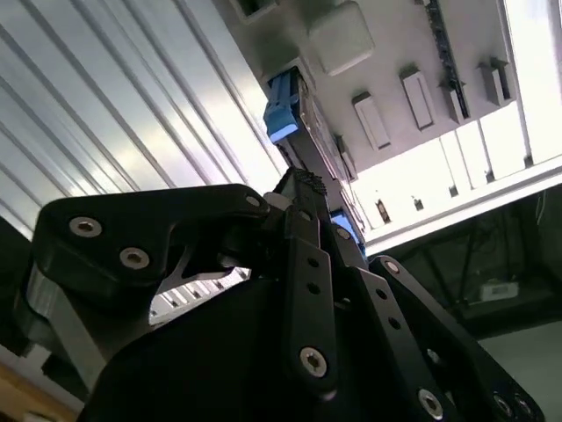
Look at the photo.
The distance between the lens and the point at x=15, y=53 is three hundred twenty-eight millimetres.
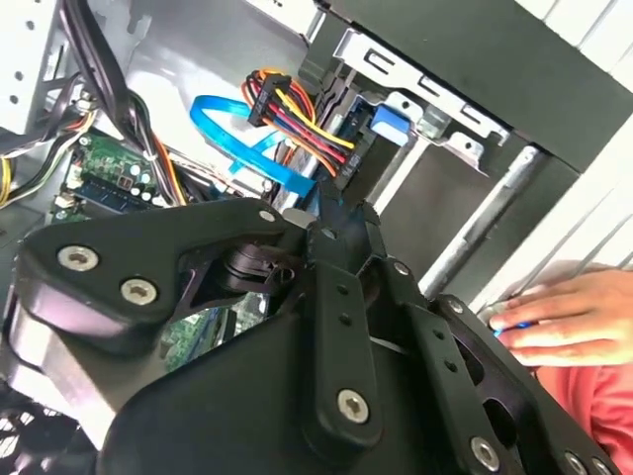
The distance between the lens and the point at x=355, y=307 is eighty-seven millimetres.
